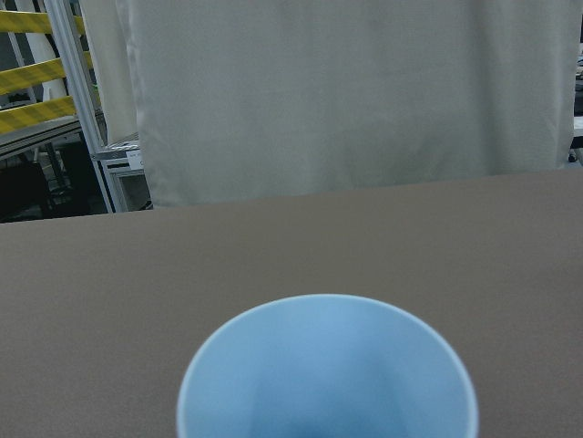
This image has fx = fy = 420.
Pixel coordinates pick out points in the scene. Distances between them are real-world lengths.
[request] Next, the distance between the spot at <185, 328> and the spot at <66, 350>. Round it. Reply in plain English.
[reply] Best guess: 3 in.
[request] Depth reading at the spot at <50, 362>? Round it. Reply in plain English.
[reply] I'd estimate 10 in.
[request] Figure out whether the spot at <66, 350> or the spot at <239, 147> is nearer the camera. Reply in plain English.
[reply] It looks like the spot at <66, 350> is nearer.
